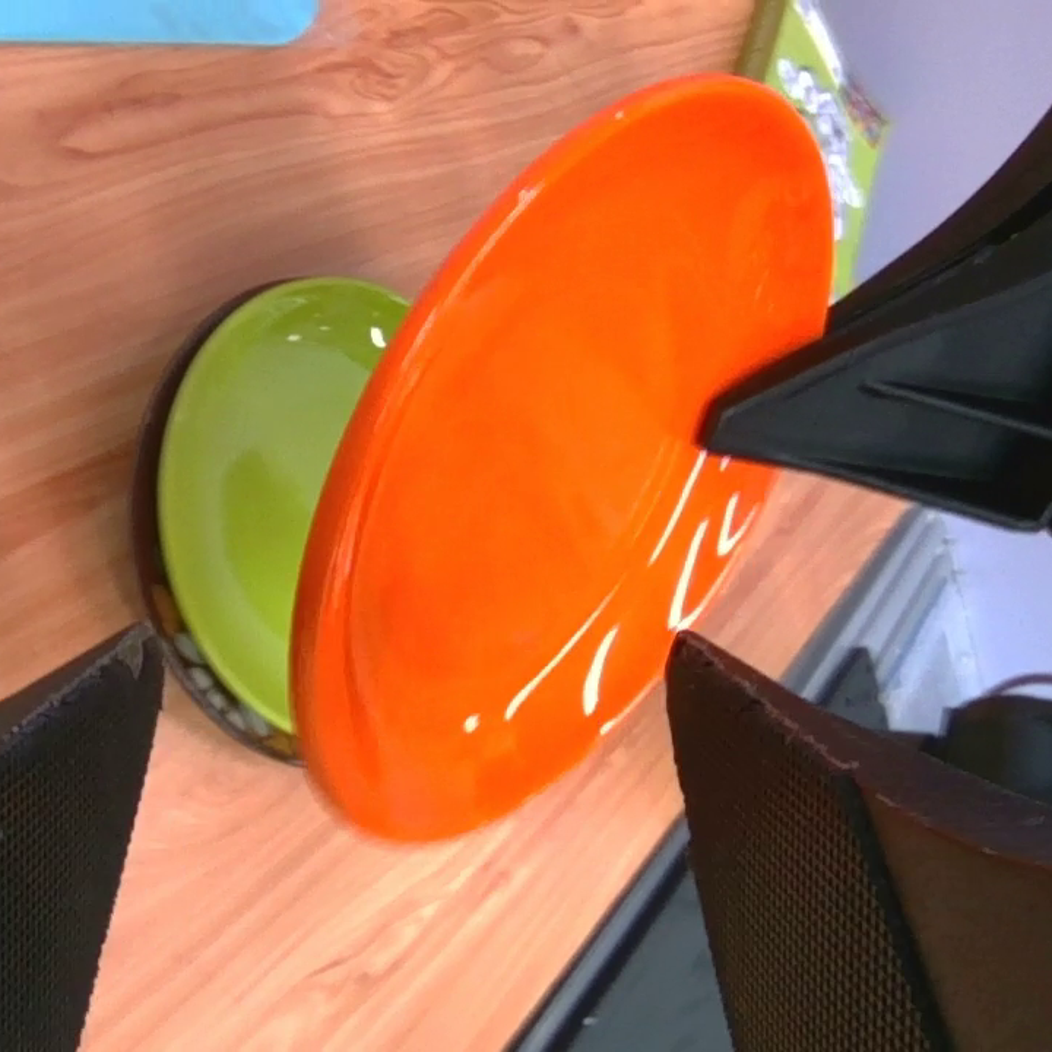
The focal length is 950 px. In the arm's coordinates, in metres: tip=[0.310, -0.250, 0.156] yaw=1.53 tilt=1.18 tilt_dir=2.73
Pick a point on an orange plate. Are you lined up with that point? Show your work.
Orange plate: at (528, 528)
Where the gripper would land if lowered straight down: (364, 656)
Gap right in the image ≈ 0.045 m
Gap up in the image ≈ 0.028 m
Image right, in the arm's axes = (cos(yaw), sin(yaw)) = (cos(1.53), sin(1.53)) = (0.041, 0.999)
Image up, in the arm's axes = (-sin(yaw), cos(yaw)) = (-0.999, 0.041)
Move = gap right * image right + gap up * image up = 0.045 * (0.041, 0.999) + 0.028 * (-0.999, 0.041) = (-0.026, 0.046) m
Goal = tip + move = (0.310, -0.250) + (-0.026, 0.046) = (0.284, -0.204) m
Length of the move = sqrt((-0.026)^2 + 0.046^2) = 0.053 m
Lined up (within 0.02 m)? 0.053 >= 0.02, so no
